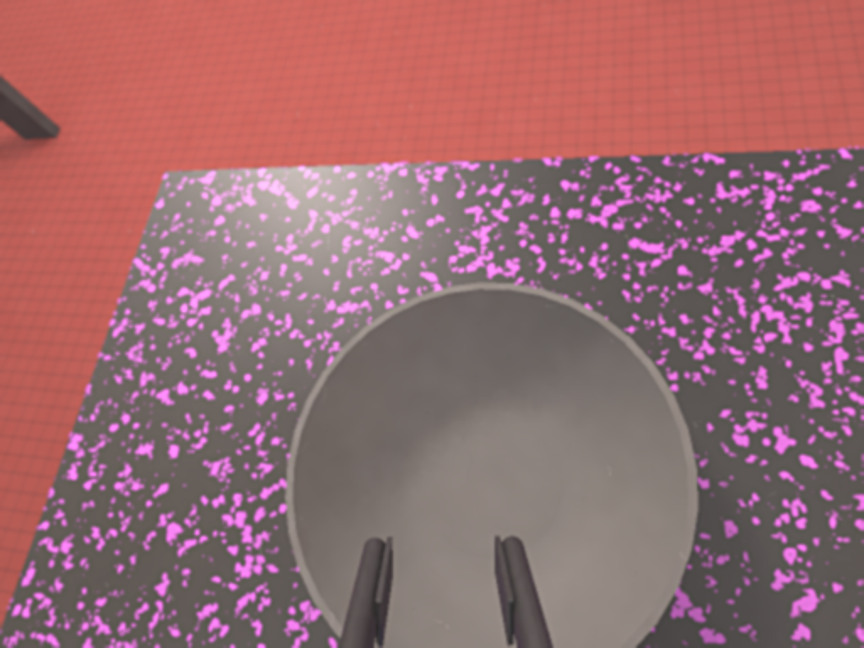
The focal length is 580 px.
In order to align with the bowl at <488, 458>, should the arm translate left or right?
right
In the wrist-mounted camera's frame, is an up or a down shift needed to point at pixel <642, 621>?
down
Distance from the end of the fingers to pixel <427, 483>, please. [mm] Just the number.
133
